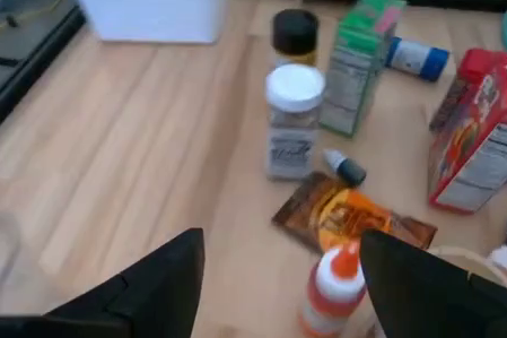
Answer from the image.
With the gripper at the image centre, which of its sides is more likely to bump the pink Raisin Bran box at (x=495, y=133), right or left?
right
Is the strip of image to the left of the pink Raisin Bran box at (x=495, y=133) wider than the strip to its right?
yes
